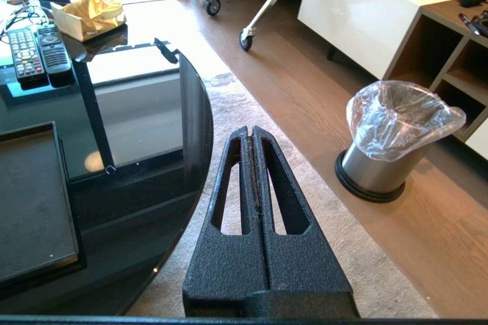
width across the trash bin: 10.4 inches
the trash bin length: 14.7 inches
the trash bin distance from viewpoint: 31.4 inches
